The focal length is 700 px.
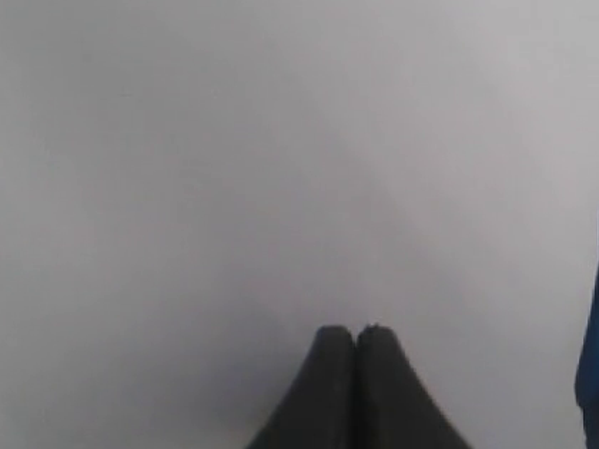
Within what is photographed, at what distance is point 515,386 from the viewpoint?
0.468ft

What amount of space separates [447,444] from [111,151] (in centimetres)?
7.0

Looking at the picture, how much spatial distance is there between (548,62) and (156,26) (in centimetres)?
8.3

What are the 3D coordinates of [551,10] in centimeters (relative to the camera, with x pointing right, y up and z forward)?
(5.5, 4.7, 14.9)

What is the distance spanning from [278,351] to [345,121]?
0.144ft

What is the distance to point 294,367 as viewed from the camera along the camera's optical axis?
0.416ft

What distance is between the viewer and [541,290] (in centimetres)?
14.5

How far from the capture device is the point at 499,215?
0.468 feet

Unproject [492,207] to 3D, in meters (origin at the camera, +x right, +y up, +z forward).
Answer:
(0.040, 0.003, 0.142)

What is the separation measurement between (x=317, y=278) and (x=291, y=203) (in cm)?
1.5

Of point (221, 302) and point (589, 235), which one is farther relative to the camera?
point (589, 235)

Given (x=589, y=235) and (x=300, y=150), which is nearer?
(x=300, y=150)

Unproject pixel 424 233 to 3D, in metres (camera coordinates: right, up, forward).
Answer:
(0.024, -0.002, 0.136)

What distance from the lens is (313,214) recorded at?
0.129 metres

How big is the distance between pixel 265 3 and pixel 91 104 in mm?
36

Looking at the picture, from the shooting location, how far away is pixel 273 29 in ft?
0.416

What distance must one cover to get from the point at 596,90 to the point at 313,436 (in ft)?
0.358

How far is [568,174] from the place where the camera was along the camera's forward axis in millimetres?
149

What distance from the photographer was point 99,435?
4.54 inches

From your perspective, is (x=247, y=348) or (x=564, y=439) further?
(x=564, y=439)

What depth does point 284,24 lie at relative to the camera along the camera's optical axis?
0.128m
